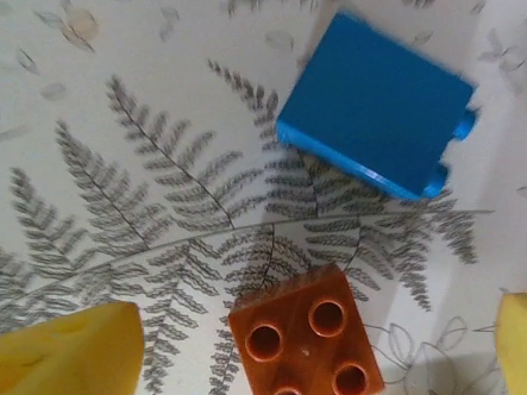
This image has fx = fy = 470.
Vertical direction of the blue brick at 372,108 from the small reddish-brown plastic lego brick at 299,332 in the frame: up
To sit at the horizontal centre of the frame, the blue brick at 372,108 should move left.
